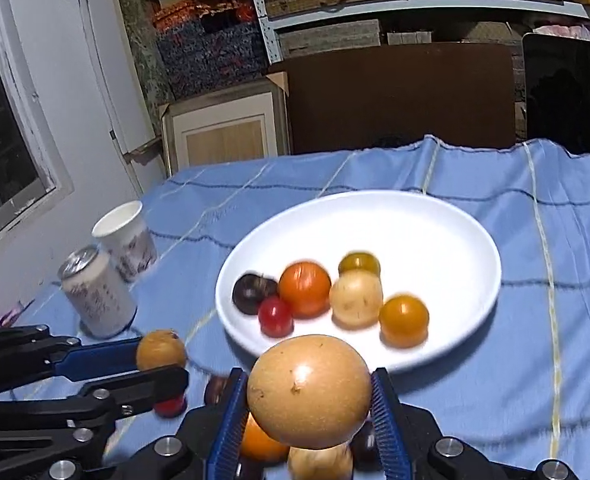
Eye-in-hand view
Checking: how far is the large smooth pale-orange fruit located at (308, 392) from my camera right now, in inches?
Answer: 3.8 in
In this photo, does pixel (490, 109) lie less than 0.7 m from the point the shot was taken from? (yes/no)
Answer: no
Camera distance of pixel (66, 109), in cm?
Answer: 121.5 cm
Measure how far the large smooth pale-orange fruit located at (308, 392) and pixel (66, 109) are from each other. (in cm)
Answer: 157.6 cm
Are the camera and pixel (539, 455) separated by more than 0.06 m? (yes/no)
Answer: yes
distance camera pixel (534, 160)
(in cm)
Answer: 44.2 cm
